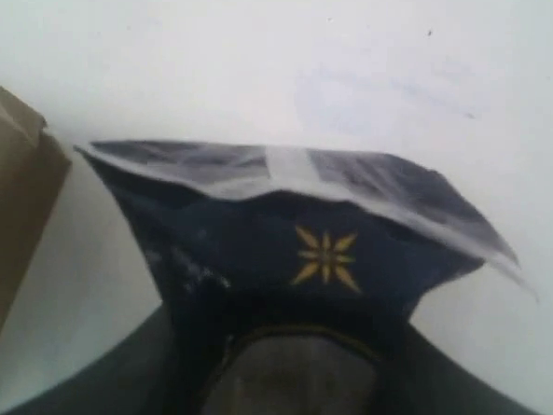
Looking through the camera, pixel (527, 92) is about 26.3 cm away.
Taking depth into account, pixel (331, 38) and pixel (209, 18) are 6.9 cm apart.
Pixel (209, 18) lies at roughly 25.1 cm from the camera.
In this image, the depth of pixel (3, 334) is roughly 23.2 cm.
